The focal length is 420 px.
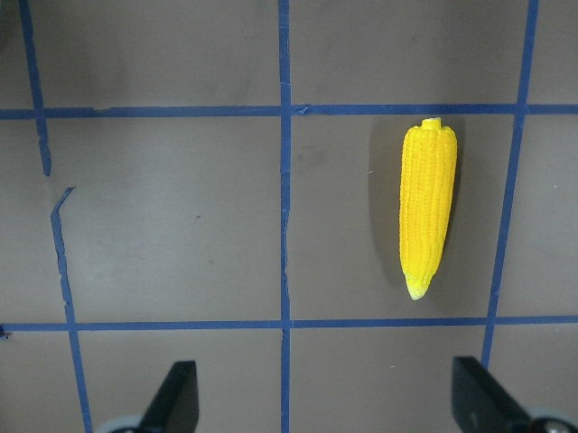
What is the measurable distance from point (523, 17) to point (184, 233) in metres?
0.40

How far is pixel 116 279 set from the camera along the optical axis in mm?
461

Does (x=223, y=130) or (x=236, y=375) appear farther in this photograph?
(x=236, y=375)

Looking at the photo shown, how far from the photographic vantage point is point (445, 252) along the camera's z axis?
0.46 metres

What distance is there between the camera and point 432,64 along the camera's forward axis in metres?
0.41

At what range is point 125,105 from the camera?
1.349 ft

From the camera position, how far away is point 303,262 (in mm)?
460

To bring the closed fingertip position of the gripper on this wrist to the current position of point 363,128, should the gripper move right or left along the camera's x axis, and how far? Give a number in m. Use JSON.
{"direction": "right", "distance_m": 0.061}

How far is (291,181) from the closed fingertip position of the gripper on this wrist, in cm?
29.1

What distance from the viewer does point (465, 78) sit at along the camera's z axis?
0.41 metres

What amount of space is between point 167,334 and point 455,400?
0.40m

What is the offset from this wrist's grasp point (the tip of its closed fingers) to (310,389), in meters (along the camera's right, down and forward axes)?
(0.012, 0.149, 0.345)

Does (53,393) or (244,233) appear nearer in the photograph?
(244,233)

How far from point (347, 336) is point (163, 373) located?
222mm

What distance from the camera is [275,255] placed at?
1.500 ft

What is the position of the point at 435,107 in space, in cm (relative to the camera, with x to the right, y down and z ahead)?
(14.5, -11.0, 41.6)

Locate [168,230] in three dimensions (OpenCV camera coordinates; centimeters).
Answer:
(-13.0, 1.3, 44.7)

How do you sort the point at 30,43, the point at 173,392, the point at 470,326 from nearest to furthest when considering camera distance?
the point at 173,392
the point at 30,43
the point at 470,326

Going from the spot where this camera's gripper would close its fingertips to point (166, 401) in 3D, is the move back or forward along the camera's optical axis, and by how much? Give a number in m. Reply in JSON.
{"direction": "back", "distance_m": 0.043}

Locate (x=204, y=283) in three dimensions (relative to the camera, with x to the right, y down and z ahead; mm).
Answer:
(-95, 73, 465)

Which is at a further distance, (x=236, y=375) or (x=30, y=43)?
(x=236, y=375)

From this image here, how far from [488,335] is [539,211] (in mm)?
154

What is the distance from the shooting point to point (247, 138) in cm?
42.2

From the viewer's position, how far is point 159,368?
494 mm

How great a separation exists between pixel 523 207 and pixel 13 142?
0.53m

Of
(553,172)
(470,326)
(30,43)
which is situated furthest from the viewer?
(470,326)

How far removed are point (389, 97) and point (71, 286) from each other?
39.5 centimetres
